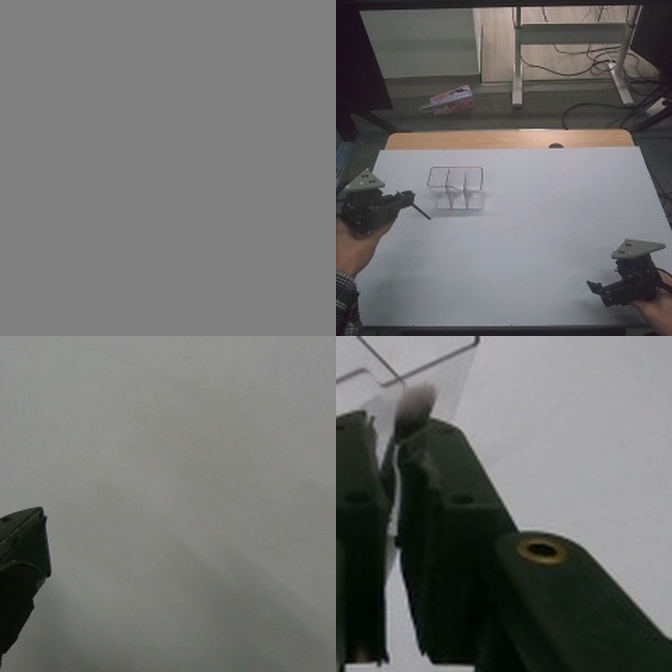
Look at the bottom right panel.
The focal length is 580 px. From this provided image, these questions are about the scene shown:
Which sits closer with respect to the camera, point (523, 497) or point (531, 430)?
point (523, 497)

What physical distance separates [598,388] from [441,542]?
32.8 centimetres

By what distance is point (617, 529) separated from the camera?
1.104ft

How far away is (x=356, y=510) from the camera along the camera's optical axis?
0.285 feet

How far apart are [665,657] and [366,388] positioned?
180 millimetres

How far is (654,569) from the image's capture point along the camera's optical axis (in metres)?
0.328

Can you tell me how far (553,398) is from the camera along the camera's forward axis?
38.3 cm

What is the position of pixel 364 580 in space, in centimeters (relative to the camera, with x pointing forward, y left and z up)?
(8.9, 2.2, -1.2)

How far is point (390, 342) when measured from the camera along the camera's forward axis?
303mm

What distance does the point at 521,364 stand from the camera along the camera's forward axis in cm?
39.5

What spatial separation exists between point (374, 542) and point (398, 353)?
0.770ft

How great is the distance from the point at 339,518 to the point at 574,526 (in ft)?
0.822

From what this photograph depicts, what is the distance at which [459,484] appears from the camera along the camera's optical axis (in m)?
0.094

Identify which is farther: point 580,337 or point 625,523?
point 580,337

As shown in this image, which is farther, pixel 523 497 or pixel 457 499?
pixel 523 497

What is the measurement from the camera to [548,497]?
33.6 centimetres

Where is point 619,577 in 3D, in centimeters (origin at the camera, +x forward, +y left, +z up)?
(31.9, -5.6, -3.8)

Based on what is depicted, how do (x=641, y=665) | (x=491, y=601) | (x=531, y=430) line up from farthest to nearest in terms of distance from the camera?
(x=531, y=430), (x=491, y=601), (x=641, y=665)

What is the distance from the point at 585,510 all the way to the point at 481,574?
0.832 feet

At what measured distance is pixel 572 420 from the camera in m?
0.376

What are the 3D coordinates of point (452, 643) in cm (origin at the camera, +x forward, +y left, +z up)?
(9.4, 0.8, -2.3)

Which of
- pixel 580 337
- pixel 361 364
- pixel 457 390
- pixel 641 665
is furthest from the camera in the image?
pixel 580 337
